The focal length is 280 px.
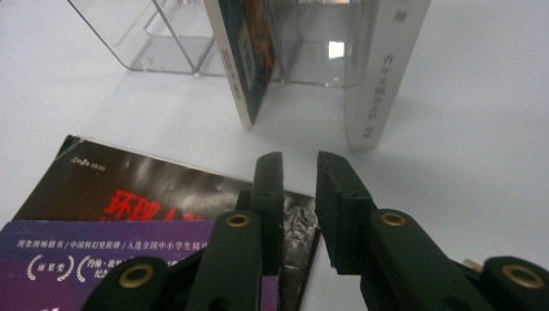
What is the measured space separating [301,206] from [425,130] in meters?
0.090

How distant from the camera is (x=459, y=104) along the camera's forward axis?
0.177 metres

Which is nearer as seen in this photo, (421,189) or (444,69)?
(421,189)

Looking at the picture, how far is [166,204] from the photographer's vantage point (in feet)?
0.588

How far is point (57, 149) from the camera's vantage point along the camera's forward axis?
231 mm

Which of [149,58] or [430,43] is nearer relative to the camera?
[430,43]

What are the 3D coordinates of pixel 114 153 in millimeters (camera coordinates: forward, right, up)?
(209, -119, 2)

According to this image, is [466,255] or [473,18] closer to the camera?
[466,255]

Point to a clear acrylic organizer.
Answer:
(161, 33)

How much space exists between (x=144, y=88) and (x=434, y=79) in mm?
230

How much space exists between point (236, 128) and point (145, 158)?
68 millimetres

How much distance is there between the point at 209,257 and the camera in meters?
0.057

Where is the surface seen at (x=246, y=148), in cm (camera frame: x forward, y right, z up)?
(19.3, -1.9, 0.5)

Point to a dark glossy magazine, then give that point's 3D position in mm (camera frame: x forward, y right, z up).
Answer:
[141,188], at (189, -89, -22)

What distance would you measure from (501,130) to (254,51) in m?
0.154

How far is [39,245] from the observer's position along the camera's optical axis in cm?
17.1

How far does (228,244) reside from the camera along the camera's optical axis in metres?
0.061

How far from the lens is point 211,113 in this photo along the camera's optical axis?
0.709 feet

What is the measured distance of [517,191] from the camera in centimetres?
14.5
